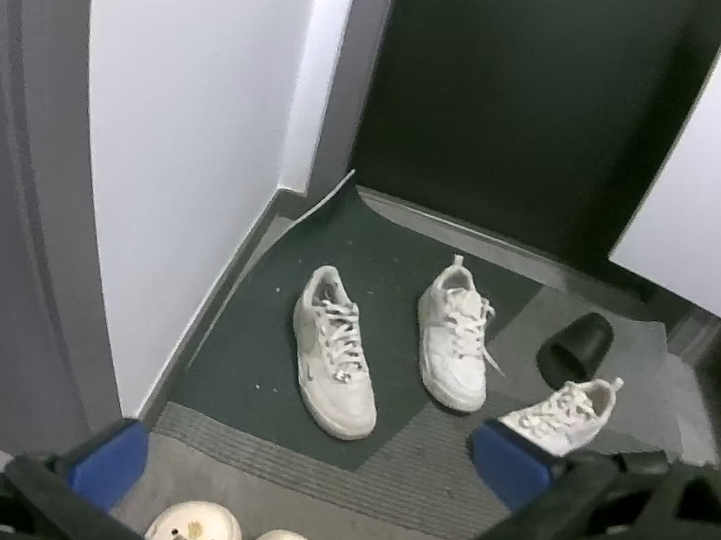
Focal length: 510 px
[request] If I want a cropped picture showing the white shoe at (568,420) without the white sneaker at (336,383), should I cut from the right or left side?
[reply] left
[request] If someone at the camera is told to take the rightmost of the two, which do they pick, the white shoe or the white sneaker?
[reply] the white shoe
